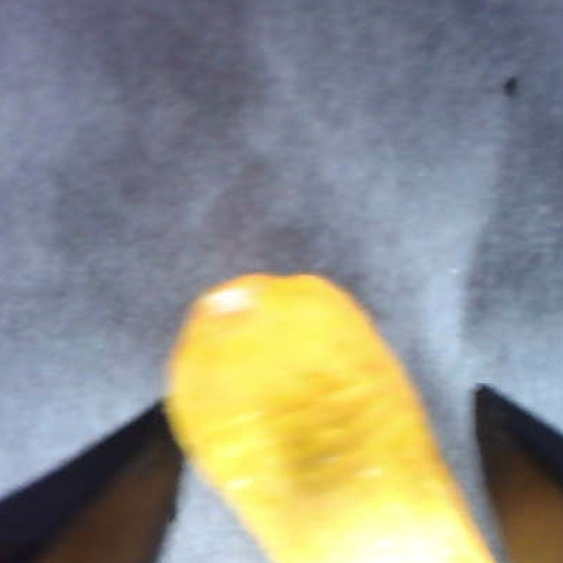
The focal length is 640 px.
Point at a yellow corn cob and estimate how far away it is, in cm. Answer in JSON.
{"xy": [294, 407], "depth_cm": 11.9}
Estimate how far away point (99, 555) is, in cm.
10.8
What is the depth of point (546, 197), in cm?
14.8
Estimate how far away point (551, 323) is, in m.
0.155
